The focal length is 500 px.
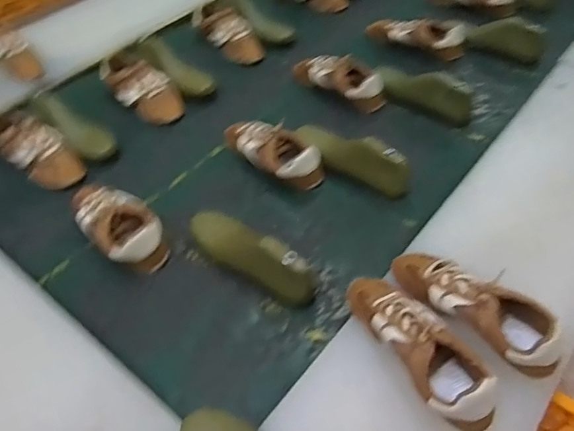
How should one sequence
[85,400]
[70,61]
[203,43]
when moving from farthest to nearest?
[70,61] → [203,43] → [85,400]

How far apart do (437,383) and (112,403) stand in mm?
382

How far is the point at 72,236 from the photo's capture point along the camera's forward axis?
827mm

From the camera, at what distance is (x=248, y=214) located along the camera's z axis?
859mm

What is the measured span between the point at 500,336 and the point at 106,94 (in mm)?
874

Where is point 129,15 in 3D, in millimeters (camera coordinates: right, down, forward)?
(-479, -610, 1520)

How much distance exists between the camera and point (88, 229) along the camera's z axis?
0.77m

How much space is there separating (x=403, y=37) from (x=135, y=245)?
766 millimetres

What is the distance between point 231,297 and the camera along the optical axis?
737 mm

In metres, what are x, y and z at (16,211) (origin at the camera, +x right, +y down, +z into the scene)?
(-0.455, -0.006, 0.841)

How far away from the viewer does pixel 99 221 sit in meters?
0.77

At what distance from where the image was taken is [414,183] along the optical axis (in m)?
0.86

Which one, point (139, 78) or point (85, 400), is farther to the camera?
point (139, 78)

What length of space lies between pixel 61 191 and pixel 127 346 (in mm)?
362

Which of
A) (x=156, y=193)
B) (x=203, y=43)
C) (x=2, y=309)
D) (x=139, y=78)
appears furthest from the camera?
(x=203, y=43)

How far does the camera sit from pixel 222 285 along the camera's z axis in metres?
0.75

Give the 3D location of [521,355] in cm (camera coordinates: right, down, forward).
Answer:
(26.5, 15.8, 56.3)

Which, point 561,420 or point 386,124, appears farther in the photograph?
point 386,124

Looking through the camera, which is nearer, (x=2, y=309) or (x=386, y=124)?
(x=2, y=309)

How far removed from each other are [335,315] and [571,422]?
1.176 feet

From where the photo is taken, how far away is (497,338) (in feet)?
1.89

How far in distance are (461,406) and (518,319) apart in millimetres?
179

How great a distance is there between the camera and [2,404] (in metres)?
0.56
